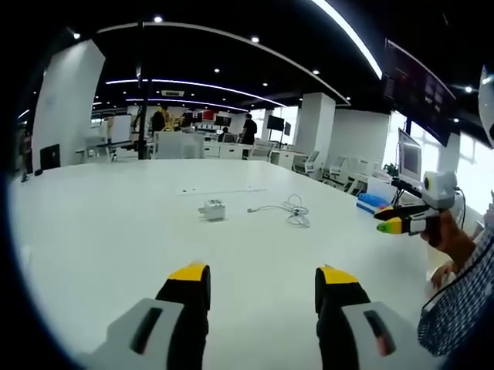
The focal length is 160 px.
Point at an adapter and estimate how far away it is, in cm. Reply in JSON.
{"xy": [211, 208], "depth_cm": 32.4}
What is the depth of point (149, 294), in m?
0.132
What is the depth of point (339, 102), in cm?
404.5
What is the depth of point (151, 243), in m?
0.219
